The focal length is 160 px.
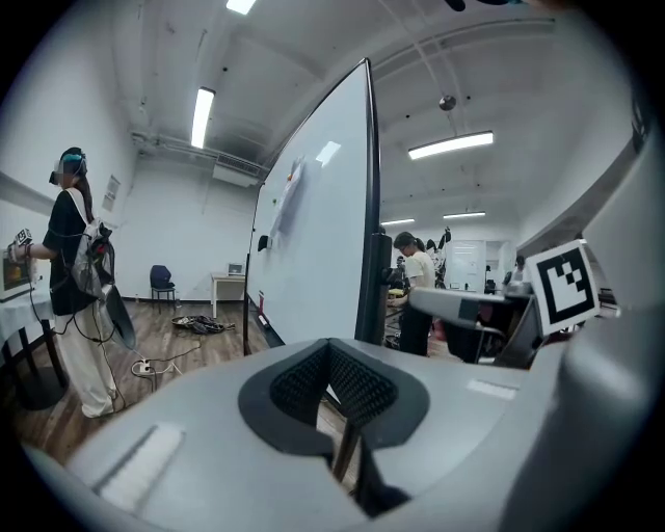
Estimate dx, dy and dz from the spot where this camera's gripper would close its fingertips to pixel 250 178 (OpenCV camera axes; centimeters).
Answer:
(-164.8, -182.9, 268.1)

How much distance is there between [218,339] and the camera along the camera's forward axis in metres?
1.62

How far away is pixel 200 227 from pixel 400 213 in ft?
20.73

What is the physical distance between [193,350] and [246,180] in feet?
10.43

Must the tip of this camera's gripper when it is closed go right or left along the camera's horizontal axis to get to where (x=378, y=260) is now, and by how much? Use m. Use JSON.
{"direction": "right", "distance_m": 0.060}

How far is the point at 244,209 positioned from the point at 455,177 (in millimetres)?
5234

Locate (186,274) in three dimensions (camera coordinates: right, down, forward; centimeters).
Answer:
(-295.3, 21.7, 254.5)

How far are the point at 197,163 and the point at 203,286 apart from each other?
104.58 inches

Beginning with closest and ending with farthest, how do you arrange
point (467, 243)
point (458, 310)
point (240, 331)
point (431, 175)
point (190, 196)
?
1. point (458, 310)
2. point (240, 331)
3. point (190, 196)
4. point (431, 175)
5. point (467, 243)

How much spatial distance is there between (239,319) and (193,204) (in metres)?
2.57

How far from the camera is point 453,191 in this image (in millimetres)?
3638

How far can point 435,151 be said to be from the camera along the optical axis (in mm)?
1505

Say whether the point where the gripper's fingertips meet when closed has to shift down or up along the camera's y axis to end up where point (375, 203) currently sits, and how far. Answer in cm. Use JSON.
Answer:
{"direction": "up", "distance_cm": 14.9}

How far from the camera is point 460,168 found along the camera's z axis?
265.4 centimetres

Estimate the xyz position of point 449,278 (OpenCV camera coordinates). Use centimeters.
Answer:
(385.0, 47.9, 437.7)

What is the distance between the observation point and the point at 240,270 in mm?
2853

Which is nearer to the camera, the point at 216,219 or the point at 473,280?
the point at 216,219

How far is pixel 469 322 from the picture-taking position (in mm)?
95

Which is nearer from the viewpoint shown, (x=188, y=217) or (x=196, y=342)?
(x=196, y=342)

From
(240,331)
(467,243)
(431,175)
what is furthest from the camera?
(467,243)

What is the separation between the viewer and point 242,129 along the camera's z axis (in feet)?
6.59

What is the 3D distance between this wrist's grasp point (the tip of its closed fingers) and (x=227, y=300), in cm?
391.9

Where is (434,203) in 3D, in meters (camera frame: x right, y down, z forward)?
(3.551, -2.091, 4.585)

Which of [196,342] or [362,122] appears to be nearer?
[362,122]

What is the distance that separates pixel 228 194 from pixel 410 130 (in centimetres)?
392.6

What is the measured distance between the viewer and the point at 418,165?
9.743 feet

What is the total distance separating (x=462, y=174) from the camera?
2.81m
